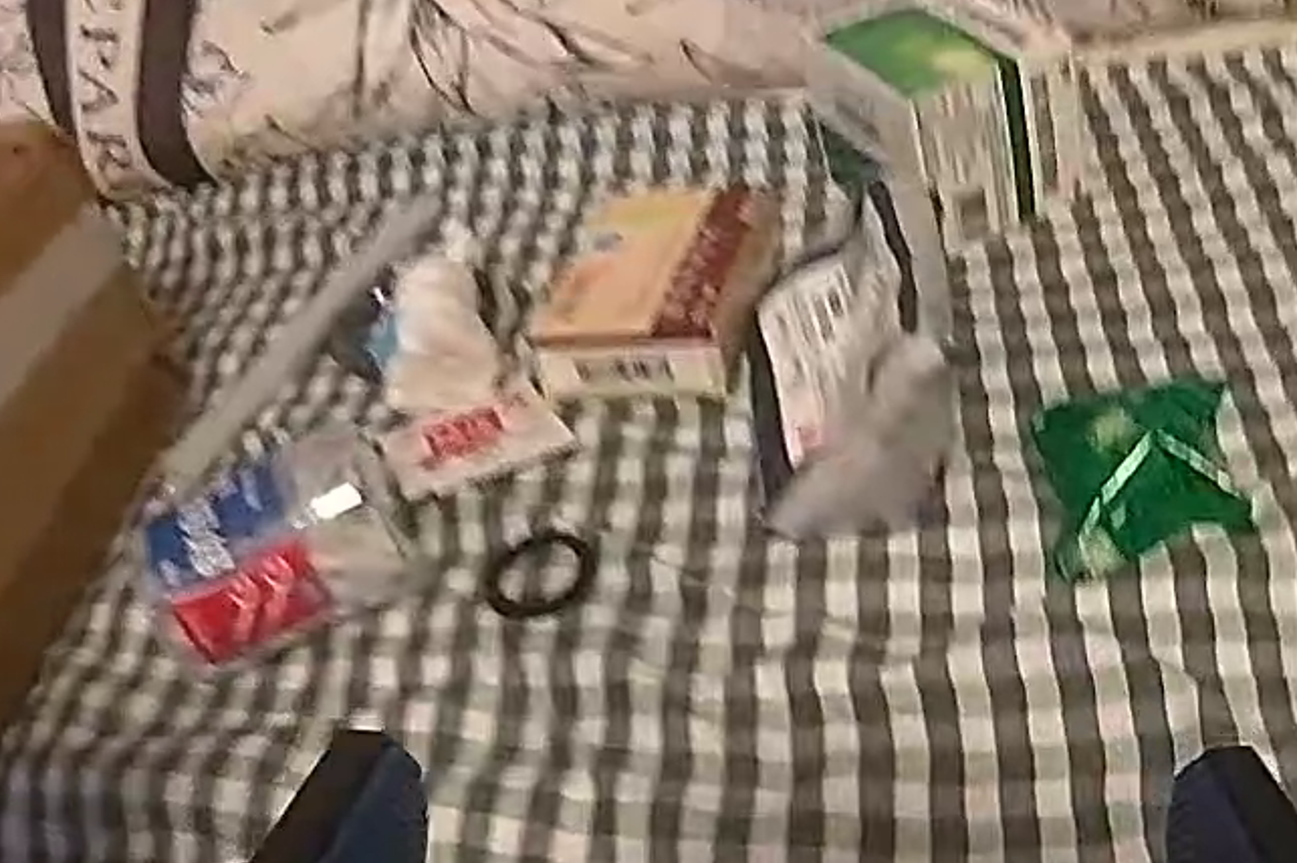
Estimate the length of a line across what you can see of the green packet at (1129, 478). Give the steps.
Actual size ≈ 5.1 cm
Edge pixels: (1053, 495), (1219, 460)
Size in pixels = sqrt((1219 - 1053)^2 + (495 - 460)^2) = 170 px
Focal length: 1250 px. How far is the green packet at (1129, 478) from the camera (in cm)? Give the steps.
Depth = focal length * actual size / size in pixels = 1250 * 5.1 / 170 = 37.5 cm
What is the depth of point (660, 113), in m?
0.60
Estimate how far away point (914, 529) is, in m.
0.38
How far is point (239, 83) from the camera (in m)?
0.60
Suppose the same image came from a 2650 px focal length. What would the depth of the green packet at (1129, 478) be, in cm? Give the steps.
Depth = focal length * actual size / size in pixels = 2650 * 5.1 / 170 = 79.5 cm
